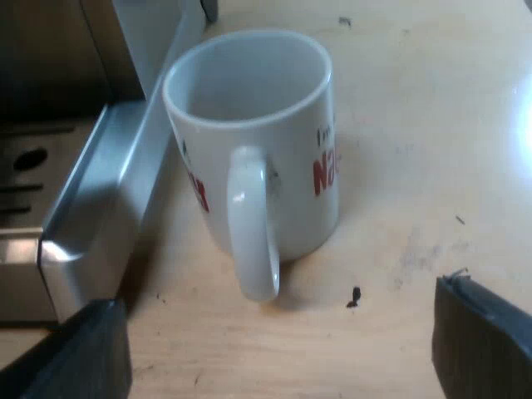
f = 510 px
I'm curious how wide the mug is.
~76 mm.
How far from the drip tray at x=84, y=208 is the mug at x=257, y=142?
~96 mm.
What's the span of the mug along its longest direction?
~125 mm.
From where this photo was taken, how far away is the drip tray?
~253 mm.
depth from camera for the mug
~222 mm.
